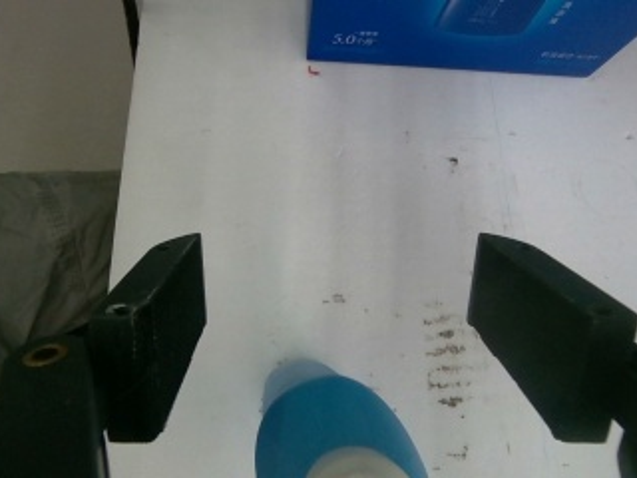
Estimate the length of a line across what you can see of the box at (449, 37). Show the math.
Real size ≈ 24.4 cm
Opposite edges: (309, 37), (634, 37)
Size in pixels = 634 - 309 = 325 px
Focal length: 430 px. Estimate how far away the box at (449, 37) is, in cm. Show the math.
Depth = focal length * real size / size in pixels = 430 * 24.4 / 325 = 32.3 cm
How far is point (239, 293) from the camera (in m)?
0.30
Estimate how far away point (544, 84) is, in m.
0.37
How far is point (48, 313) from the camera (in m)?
0.43
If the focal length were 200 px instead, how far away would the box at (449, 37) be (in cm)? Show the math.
Depth = focal length * real size / size in pixels = 200 * 24.4 / 325 = 15.0 cm
